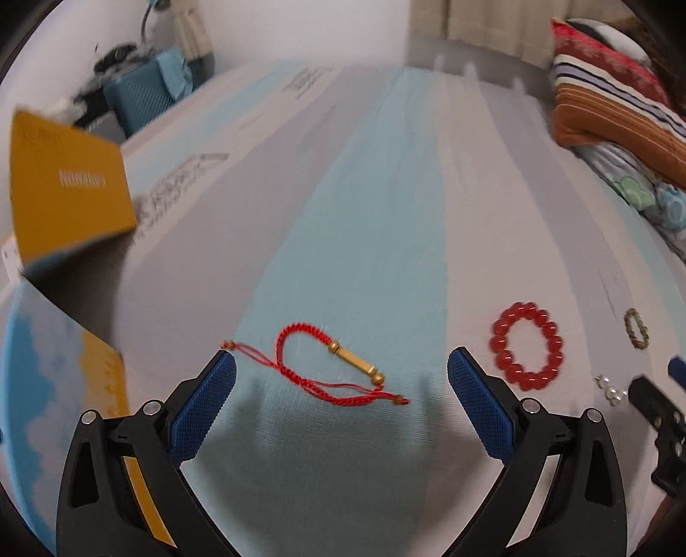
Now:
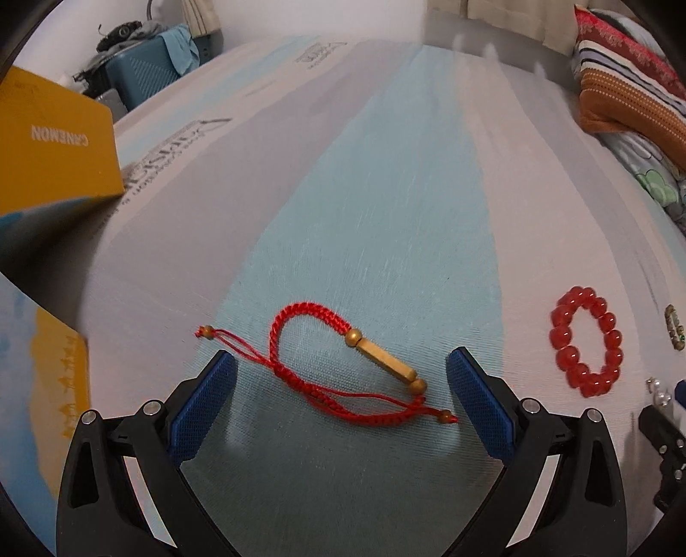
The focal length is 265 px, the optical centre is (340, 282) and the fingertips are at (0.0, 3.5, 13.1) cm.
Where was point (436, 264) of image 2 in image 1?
[398, 289]
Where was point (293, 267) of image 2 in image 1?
[291, 295]
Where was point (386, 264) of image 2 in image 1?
[360, 290]
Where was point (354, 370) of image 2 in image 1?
[335, 368]
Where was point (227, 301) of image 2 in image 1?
[243, 322]
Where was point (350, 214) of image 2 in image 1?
[333, 252]
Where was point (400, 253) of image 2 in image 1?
[370, 282]
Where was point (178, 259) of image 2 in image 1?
[198, 290]
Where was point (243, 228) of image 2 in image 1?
[249, 264]
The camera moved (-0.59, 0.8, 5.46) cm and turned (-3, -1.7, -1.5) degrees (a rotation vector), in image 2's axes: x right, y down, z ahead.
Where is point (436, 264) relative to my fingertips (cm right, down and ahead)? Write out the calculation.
Match in image 1: (398, 289)
Lens distortion: too large to triangulate
Depth ≈ 14.7 cm
Right of the camera ≈ 5.6 cm
Down from the camera ≈ -1.1 cm
Offset = (right, down, depth) - fingertips = (5.6, -1.1, 14.7) - (0.0, 3.5, 13.1) = (5.6, -4.6, 1.6) cm
Would the fingertips close on that exact spot? no
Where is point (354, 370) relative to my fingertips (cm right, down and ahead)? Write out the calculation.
Match in image 1: (335, 368)
Lens distortion: too large to triangulate
Depth ≈ 11.4 cm
Right of the camera = (x - centre x) · depth / focal length = (354 - 340) · 11.4 / 265 = 0.6 cm
Down from the camera = (y - centre y) · depth / focal length = (370 - 282) · 11.4 / 265 = 3.8 cm
Offset = (right, down, depth) - fingertips = (0.6, 3.8, 11.4) - (0.0, 3.5, 13.1) = (0.6, 0.3, -1.7) cm
Would the fingertips close on that exact spot? yes
